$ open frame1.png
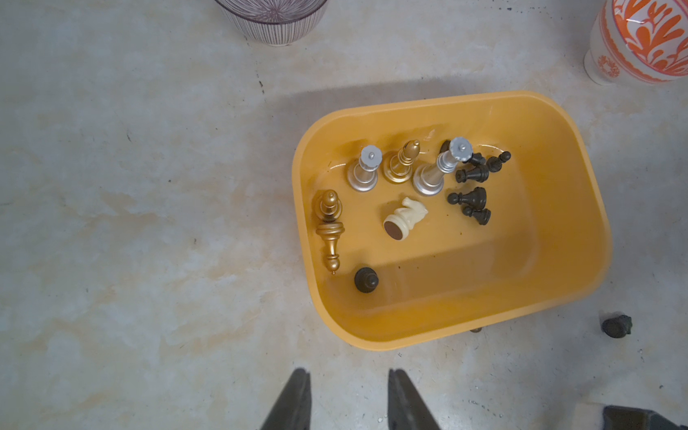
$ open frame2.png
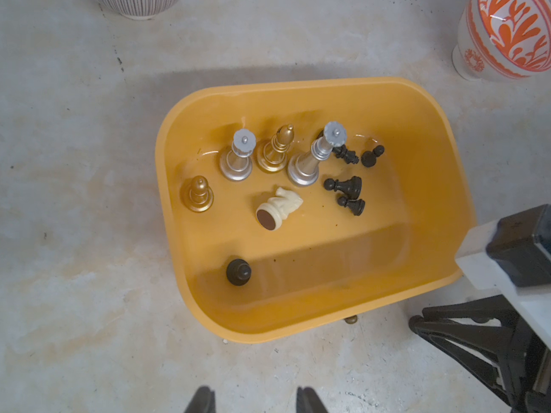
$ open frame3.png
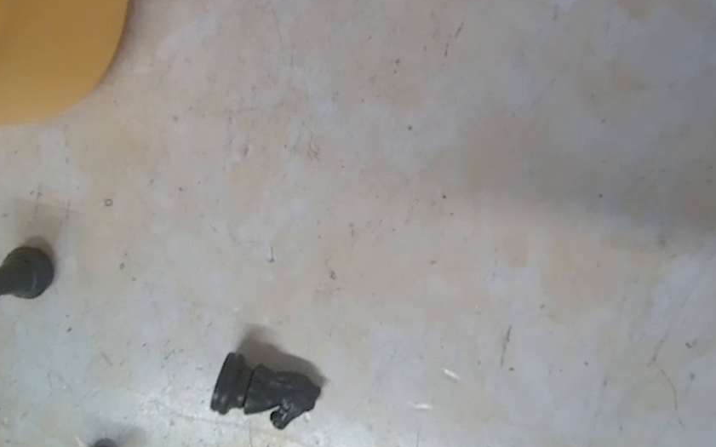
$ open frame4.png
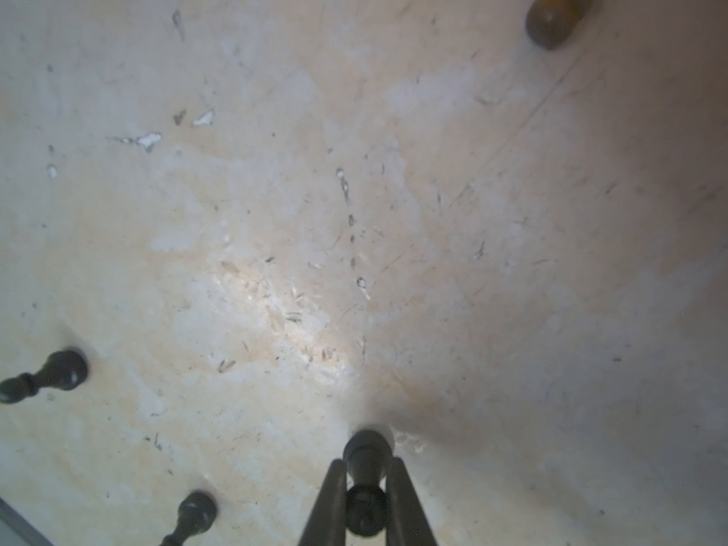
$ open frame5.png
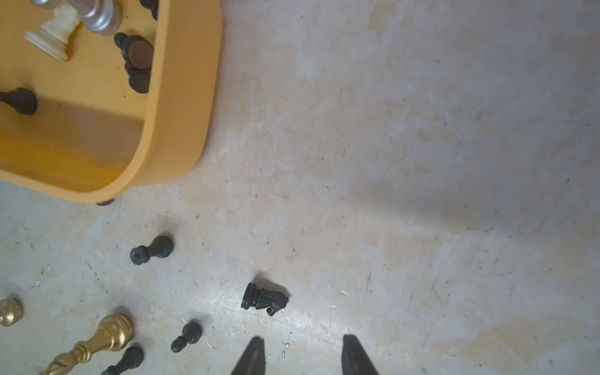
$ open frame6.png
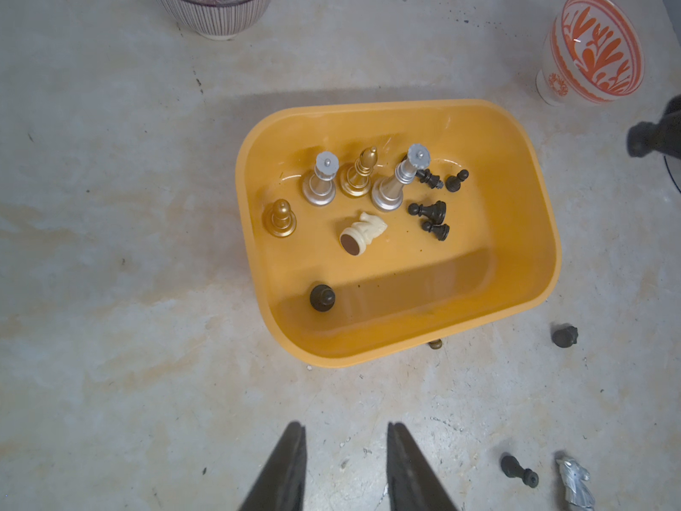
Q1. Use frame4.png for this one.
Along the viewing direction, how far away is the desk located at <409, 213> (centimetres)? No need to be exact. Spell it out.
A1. Nine centimetres

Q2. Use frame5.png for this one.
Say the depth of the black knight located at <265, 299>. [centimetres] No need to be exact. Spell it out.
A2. Eighteen centimetres

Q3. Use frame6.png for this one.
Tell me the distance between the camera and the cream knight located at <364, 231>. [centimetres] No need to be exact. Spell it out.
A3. Twenty-four centimetres

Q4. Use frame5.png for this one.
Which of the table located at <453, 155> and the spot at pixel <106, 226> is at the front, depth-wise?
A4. The table located at <453, 155>

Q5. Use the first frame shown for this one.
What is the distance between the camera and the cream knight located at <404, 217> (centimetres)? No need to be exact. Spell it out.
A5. Twenty-five centimetres

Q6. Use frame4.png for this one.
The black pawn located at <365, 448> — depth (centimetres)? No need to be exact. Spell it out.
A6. Ten centimetres

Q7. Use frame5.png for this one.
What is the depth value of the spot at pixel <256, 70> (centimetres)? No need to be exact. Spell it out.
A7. Eighteen centimetres

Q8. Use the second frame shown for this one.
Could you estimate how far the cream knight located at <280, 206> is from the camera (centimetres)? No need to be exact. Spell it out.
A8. Twenty-five centimetres

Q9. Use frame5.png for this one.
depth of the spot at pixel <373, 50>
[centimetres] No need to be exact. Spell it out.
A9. Sixteen centimetres

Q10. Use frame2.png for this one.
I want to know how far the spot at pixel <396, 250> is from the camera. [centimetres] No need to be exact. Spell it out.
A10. Twenty-nine centimetres

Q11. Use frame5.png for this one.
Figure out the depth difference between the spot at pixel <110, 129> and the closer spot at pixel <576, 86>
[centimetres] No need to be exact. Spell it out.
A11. Seven centimetres

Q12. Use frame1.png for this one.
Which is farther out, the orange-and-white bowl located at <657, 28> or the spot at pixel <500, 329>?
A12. The orange-and-white bowl located at <657, 28>

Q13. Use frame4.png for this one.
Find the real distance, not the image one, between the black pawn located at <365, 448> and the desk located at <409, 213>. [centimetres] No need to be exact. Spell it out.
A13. Seven centimetres

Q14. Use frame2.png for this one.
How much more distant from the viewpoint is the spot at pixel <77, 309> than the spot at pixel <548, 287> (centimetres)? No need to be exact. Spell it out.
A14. Three centimetres

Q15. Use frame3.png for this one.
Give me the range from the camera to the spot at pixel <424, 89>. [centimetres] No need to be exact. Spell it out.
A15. Sixteen centimetres

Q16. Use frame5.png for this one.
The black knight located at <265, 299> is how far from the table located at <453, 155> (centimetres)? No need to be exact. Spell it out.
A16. Fifteen centimetres

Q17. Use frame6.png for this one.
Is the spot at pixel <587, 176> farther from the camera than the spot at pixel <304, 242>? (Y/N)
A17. Y

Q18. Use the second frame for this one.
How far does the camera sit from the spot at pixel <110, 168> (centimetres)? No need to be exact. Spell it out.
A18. Twenty-two centimetres

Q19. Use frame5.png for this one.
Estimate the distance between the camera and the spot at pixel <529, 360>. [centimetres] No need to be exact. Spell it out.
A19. Fifteen centimetres

